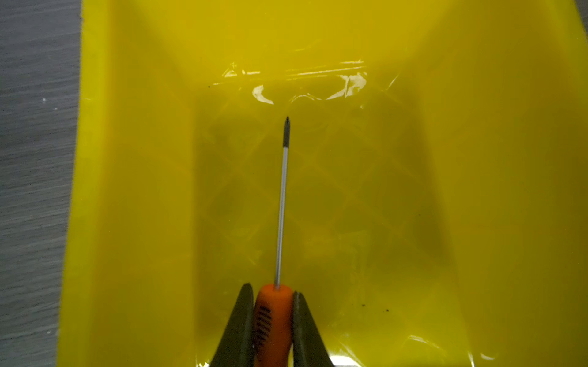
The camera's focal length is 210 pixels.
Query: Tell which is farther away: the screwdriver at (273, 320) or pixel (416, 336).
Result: The farther one is pixel (416, 336).
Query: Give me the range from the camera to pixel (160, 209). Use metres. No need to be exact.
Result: The camera is 0.09 m from pixel (160, 209).
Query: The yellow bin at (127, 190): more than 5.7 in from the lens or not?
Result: no
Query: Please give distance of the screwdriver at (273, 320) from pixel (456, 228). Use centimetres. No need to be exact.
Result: roughly 11 cm
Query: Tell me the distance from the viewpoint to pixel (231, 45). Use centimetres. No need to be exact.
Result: 11 cm or so.
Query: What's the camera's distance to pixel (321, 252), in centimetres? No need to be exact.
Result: The camera is 12 cm from pixel (321, 252).
